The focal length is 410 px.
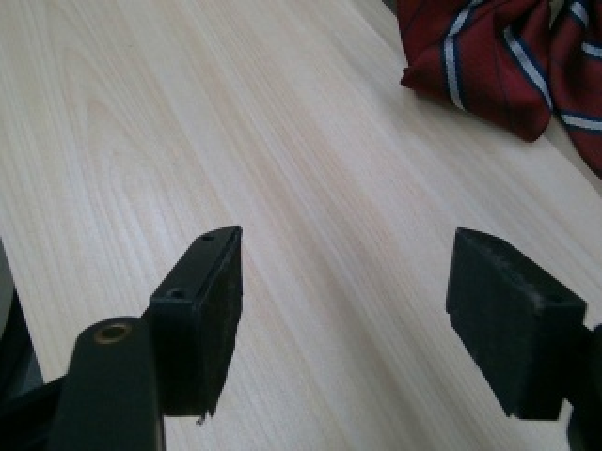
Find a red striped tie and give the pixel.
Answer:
(546, 76)

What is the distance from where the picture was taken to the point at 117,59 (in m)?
0.226

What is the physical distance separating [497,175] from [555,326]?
0.406 ft

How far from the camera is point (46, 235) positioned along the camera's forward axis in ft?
0.659

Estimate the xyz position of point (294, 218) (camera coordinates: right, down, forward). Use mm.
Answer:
(-3, -3, 185)

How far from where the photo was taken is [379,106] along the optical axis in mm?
195

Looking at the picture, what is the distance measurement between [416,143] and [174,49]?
0.140m

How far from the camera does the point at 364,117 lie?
19.4 cm

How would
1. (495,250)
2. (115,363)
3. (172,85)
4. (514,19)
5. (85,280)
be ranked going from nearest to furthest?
(115,363) < (495,250) < (514,19) < (85,280) < (172,85)

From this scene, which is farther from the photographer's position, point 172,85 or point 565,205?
point 172,85

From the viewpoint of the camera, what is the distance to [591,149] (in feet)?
0.550

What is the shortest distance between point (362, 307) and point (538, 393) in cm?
9.9

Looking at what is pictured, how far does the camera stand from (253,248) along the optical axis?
0.184 m

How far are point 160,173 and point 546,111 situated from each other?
0.578ft

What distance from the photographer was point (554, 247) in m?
0.165

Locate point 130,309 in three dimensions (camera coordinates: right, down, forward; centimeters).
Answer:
(-7.7, 3.8, 18.4)

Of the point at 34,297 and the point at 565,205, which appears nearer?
the point at 565,205

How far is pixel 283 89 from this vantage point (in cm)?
20.5
